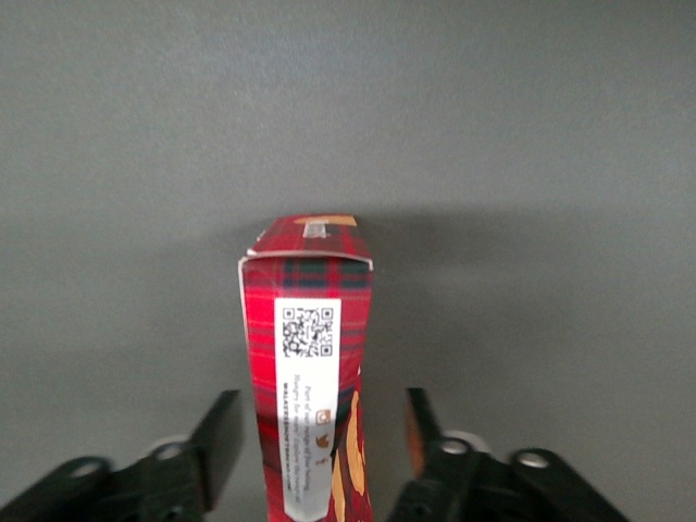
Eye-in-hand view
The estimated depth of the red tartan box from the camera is 5 inches.
